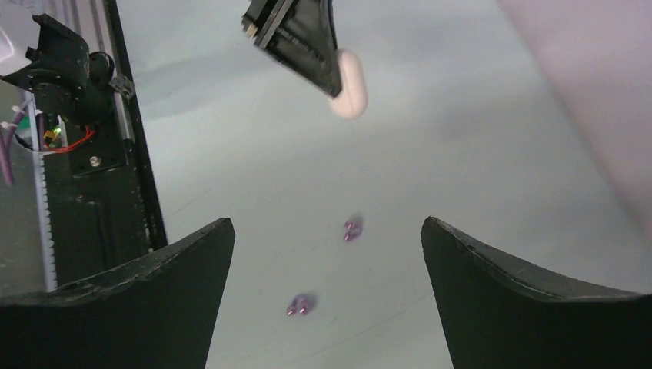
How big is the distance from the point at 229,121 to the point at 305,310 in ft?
1.004

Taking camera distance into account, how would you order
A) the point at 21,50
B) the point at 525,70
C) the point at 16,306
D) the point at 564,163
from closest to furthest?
the point at 16,306, the point at 21,50, the point at 564,163, the point at 525,70

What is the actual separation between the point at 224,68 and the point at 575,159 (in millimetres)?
620

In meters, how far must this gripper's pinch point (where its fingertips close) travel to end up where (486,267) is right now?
0.074

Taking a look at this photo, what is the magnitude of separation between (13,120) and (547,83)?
889 mm

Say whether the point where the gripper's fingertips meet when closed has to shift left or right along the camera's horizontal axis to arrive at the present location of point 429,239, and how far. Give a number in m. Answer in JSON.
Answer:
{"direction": "right", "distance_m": 0.043}

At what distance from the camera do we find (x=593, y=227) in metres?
0.531

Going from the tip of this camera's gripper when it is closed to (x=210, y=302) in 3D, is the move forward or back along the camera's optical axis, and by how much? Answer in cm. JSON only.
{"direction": "back", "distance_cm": 3.0}

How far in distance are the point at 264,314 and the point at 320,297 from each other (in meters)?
0.077

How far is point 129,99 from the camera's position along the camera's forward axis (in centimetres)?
52.2

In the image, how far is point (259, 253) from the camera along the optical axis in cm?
46.2

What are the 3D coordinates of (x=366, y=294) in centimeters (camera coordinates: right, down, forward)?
(5.2, 15.1, 46.0)

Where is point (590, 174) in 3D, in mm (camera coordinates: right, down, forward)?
(451, -20, 563)

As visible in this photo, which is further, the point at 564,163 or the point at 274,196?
the point at 564,163

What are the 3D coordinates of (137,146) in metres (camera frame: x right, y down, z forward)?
(-0.290, -0.060, 0.498)

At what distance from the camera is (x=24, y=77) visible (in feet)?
1.191

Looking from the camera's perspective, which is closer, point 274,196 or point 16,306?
point 16,306

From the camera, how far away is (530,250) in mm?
507

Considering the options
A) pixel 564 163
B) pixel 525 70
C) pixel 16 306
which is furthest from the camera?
pixel 525 70

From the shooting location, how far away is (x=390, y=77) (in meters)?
0.579

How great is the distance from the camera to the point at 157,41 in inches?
21.75

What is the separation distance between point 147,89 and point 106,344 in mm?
552

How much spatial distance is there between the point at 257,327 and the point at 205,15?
0.523 m

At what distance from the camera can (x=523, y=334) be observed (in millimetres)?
72

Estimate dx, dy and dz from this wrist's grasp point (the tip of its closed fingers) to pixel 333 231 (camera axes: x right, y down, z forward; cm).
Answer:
(0.7, 5.0, 33.3)

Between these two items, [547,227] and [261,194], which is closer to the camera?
[261,194]

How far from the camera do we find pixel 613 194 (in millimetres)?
555
